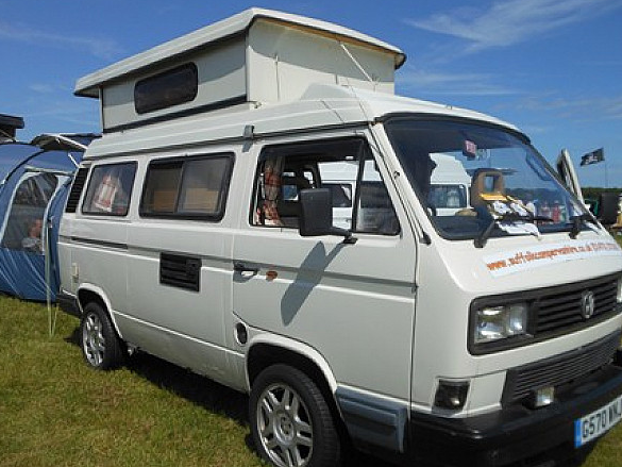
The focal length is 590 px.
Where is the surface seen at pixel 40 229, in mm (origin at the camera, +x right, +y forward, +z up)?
(-4669, 10072, 74)

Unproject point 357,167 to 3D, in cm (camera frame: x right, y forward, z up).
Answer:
(27, 344, 39)

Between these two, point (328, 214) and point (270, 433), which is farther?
point (270, 433)

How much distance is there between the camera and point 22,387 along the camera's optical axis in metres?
5.64

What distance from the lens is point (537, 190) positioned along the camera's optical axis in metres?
4.02

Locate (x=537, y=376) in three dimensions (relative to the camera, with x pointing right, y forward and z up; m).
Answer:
(1.20, 3.10, -0.76)

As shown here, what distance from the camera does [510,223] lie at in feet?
11.2

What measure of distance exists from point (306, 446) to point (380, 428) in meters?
0.73

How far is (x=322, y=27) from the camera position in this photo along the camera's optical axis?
4.72 m

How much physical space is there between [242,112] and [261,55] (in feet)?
1.50

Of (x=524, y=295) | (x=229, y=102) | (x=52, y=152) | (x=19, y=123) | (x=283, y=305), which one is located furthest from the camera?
(x=19, y=123)

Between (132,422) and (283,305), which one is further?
(132,422)

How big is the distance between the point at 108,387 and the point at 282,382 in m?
2.65

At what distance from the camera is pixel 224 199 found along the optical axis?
4244mm

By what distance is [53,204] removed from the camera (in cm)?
955

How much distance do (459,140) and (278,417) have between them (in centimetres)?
216

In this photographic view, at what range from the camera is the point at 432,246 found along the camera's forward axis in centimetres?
296

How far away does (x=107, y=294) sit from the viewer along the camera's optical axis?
572 cm

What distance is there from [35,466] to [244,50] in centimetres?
333

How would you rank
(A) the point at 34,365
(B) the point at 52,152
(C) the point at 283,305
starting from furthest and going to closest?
(B) the point at 52,152, (A) the point at 34,365, (C) the point at 283,305

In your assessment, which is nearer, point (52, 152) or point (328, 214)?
point (328, 214)

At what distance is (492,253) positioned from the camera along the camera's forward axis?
306cm

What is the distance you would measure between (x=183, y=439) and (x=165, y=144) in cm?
241
